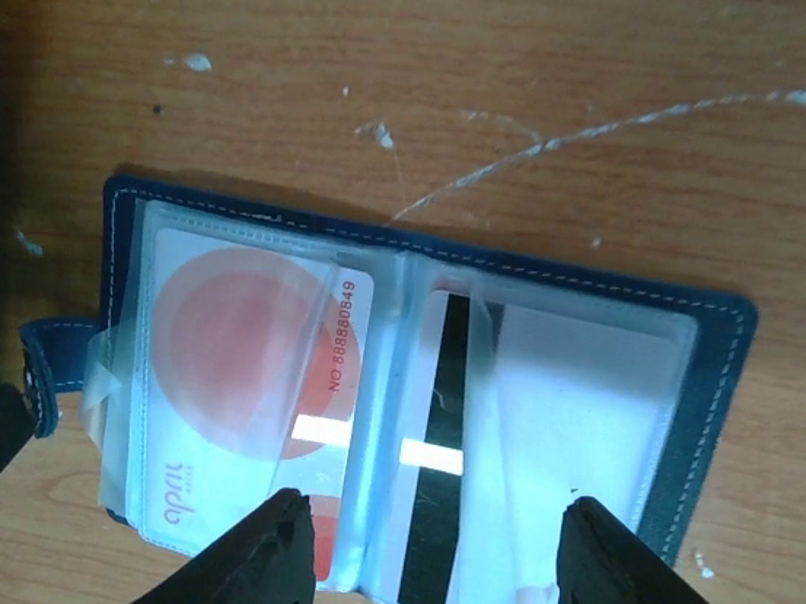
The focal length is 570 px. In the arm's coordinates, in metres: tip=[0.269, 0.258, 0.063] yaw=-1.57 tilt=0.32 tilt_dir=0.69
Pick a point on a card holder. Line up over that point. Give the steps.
Card holder: at (445, 390)
Going straight down, the gripper lands at: (477, 428)
Error right in the picture ~ -0.008 m
Error up in the picture ~ 0.008 m
Picture right, in the arm's axes = (cos(yaw), sin(yaw)) = (cos(-1.57), sin(-1.57)) = (0.001, -1.000)
Picture up, in the arm's axes = (-sin(yaw), cos(yaw)) = (1.000, 0.001)
Move = error right * picture right + error up * picture up = -0.008 * (0.001, -1.000) + 0.008 * (1.000, 0.001) = (0.008, 0.008) m
New position = tip + move = (0.269, 0.258) + (0.008, 0.008) = (0.277, 0.266) m
Length of the move = sqrt(0.008**2 + 0.008**2) = 0.011 m
Lined up to begin with (within 0.02 m)? 0.011 < 0.02, so yes
